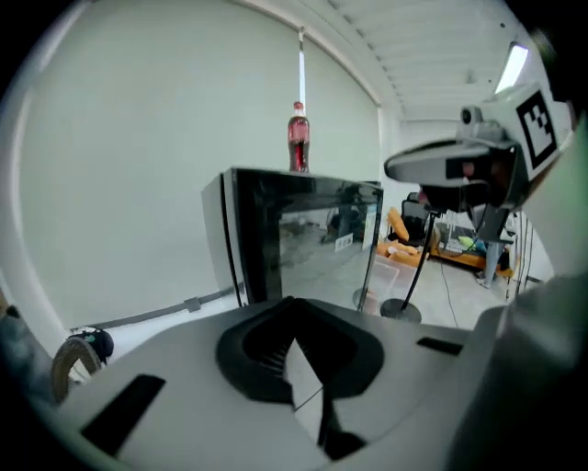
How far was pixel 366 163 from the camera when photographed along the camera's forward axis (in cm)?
152.3

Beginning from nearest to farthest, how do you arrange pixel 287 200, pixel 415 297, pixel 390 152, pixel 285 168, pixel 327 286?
pixel 287 200
pixel 327 286
pixel 285 168
pixel 415 297
pixel 390 152

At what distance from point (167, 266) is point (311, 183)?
0.757 metres

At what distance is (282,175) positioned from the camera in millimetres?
130

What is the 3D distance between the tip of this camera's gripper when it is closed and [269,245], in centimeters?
6.0

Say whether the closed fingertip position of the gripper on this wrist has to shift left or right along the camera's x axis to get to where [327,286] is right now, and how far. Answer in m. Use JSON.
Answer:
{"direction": "right", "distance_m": 0.050}

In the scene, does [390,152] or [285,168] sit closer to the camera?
[285,168]

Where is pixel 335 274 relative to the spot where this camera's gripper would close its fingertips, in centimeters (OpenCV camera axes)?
(6.7, 2.3, 13.1)

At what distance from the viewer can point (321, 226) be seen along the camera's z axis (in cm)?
18.4

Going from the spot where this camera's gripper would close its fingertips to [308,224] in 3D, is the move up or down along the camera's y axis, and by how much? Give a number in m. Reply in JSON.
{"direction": "up", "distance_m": 0.063}

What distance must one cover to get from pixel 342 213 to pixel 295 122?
285 mm

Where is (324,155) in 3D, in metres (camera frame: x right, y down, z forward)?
(0.239, -0.618, 1.015)

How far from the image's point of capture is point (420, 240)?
1.608m

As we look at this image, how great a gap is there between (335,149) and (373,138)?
1071mm

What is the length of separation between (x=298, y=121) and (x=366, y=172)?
160.9 centimetres

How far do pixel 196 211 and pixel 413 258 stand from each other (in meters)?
1.998

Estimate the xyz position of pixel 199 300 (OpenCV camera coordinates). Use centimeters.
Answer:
(-57.1, 40.6, 68.5)

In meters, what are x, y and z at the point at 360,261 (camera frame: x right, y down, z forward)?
(0.156, 0.069, 0.306)

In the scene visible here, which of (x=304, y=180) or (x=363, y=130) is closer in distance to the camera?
(x=304, y=180)

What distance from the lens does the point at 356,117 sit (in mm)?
1202

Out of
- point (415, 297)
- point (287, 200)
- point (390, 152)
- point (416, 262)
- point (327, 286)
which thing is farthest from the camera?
point (390, 152)

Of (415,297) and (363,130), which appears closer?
(415,297)

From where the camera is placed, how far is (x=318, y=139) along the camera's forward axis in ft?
3.047

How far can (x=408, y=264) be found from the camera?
1319mm

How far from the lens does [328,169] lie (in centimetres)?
107.9

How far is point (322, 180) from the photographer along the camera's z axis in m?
0.167

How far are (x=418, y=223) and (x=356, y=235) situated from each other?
93.74 inches
